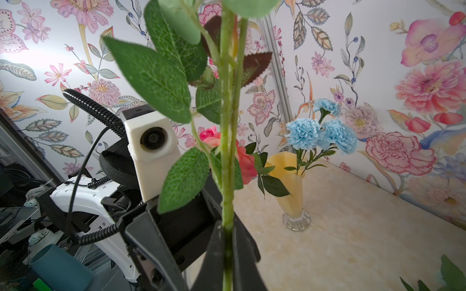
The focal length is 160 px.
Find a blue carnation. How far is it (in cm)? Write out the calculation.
Position in the image: (304, 134)
Opposite edges: (302, 148), (304, 117)
Size in the image = √((304 - 302)² + (148 - 117)²) = 31 px
Actual size ≈ 6.4 cm
Distance = focal length · actual size / size in the image = 160 · 6.4 / 31 = 33.0 cm
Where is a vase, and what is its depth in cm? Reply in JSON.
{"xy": [296, 218], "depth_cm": 56.8}
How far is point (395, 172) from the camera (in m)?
0.492
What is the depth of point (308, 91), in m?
0.671
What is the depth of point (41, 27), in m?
0.517
